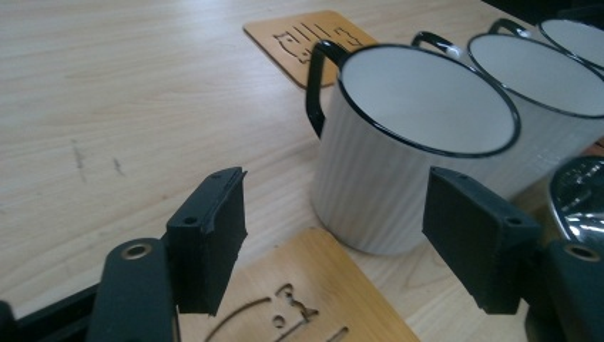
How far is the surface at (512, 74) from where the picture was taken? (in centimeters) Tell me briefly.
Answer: Roughly 20.7cm.
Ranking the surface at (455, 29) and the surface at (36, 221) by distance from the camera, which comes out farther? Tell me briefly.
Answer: The surface at (455, 29) is deeper.
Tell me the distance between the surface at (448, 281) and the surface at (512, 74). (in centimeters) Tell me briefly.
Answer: roughly 14.4cm
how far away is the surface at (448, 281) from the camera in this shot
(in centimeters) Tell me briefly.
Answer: It's 19.3cm away.
